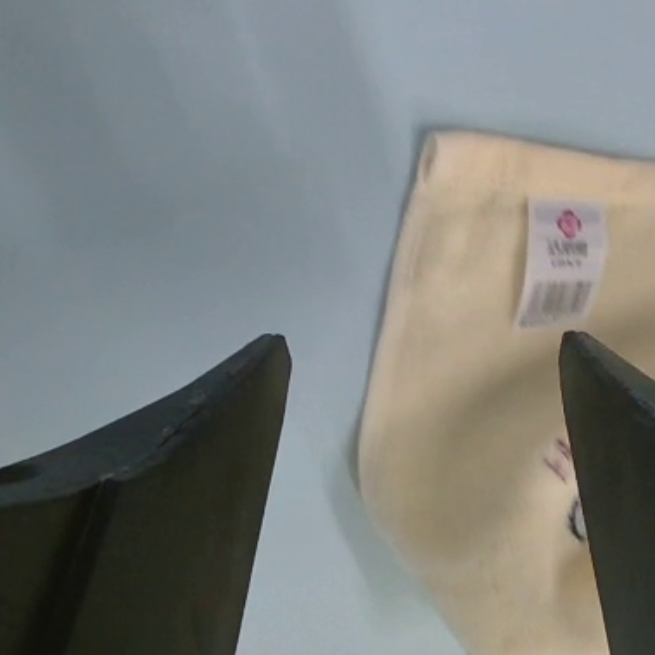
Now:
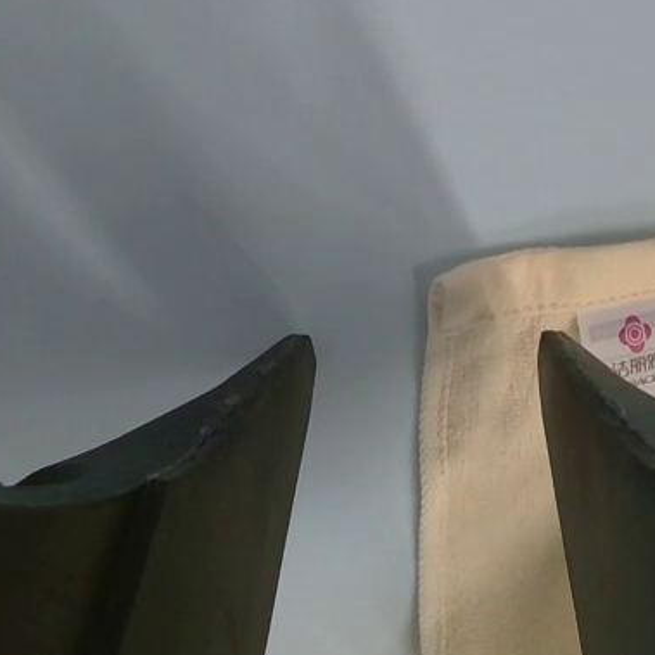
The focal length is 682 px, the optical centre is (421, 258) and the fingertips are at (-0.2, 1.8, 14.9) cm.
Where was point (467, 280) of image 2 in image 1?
[454, 146]
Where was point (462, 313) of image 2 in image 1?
[445, 171]
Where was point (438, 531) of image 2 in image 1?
[392, 351]
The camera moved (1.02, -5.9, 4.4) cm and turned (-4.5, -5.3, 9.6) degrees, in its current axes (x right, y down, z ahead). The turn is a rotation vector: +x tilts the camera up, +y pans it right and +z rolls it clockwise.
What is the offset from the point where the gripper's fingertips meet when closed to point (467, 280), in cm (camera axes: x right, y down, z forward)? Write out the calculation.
Match in image 1: (454, 146)
Lens distortion: small
Corrected for the turn = (454, 146) rotated by (4.5, 5.3, -9.6) degrees = (494, 80)
Disparity in y = 80 − 280 = -200 px
Pixels from centre = 80 − 258 = -178 px
Depth = (focal length × move down − pixels from centre × move ahead) ÷ disparity = (682 × (-5.9) − (-178) × 4.4) ÷ (-200) = (-4023.8 − (-783.2)) ÷ (-200) = -3240.6 ÷ (-200) = 16.2 cm
Right of the camera = (x − centre x) × depth ÷ focal length = (467 − 421) × 16.2 ÷ 682 = 1.1 cm
Down from the camera = (y − centre y) × depth ÷ focal length = (280 − 258) × 16.2 ÷ 682 = 0.5 cm
Offset = (right, down, depth) − fingertips = (1.1, 0.5, 16.2) − (-0.2, 1.8, 14.9) = (1.3, -1.3, 1.3) cm
Would the fingertips close on that exact spot? no
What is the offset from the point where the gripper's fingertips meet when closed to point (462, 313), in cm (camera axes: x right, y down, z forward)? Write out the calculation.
Match in image 1: (445, 171)
Lens distortion: small
Corrected for the turn = (445, 171) rotated by (4.5, 5.3, -9.6) degrees = (489, 107)
Disparity in y = 107 − 313 = -206 px
Pixels from centre = 107 − 258 = -151 px
Depth = (focal length × move down − pixels from centre × move ahead) ÷ disparity = (682 × (-5.9) − (-151) × 4.4) ÷ (-206) = (-4023.8 − (-664.4)) ÷ (-206) = -3359.4 ÷ (-206) = 16.3 cm
Right of the camera = (x − centre x) × depth ÷ focal length = (462 − 421) × 16.3 ÷ 682 = 1.0 cm
Down from the camera = (y − centre y) × depth ÷ focal length = (313 − 258) × 16.3 ÷ 682 = 1.3 cm
Offset = (right, down, depth) − fingertips = (1.0, 1.3, 16.3) − (-0.2, 1.8, 14.9) = (1.2, -0.5, 1.4) cm
Would the fingertips close on that exact spot? maybe
